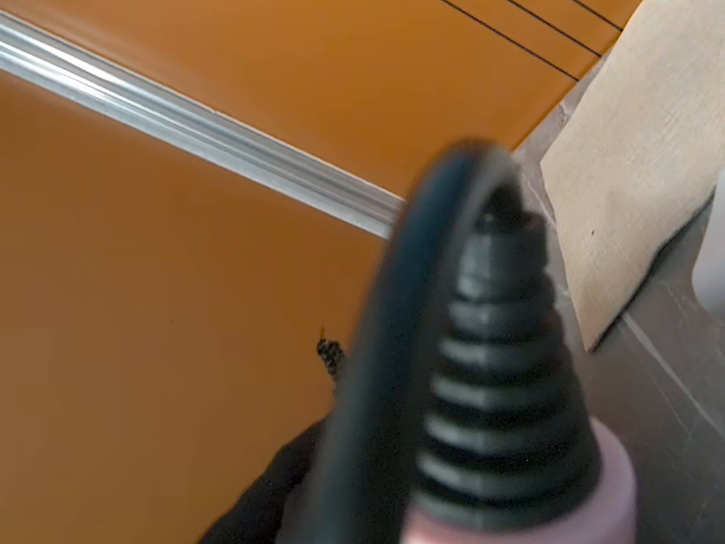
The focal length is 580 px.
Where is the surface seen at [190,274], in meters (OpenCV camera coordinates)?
(-0.185, -0.005, 0.740)

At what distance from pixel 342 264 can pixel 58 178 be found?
1.060ft

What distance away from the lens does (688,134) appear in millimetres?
293

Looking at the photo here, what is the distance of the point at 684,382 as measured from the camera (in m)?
0.243

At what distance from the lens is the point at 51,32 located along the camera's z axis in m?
0.745

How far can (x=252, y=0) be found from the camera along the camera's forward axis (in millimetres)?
596

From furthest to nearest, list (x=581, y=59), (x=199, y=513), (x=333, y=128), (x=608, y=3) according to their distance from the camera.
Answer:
1. (x=333, y=128)
2. (x=199, y=513)
3. (x=581, y=59)
4. (x=608, y=3)

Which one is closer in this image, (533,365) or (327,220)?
(533,365)

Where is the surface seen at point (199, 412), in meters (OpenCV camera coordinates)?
(-0.159, 0.130, 0.698)

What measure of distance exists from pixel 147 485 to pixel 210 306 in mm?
172

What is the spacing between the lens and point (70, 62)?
0.753m

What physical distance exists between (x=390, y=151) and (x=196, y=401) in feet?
1.082

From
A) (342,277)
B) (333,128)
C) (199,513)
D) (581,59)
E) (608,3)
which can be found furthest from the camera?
(342,277)

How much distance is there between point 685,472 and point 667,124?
0.185 m

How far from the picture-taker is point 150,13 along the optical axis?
2.174 ft

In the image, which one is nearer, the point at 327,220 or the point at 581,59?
the point at 581,59

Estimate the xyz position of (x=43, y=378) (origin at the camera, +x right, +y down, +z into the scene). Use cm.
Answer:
(-29.4, 8.7, 67.5)

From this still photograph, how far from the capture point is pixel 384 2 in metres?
0.538

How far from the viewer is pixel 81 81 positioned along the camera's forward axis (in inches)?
29.90

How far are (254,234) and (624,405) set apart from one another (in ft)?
1.861

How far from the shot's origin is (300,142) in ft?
2.530

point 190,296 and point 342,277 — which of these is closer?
point 190,296

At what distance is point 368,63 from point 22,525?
500mm
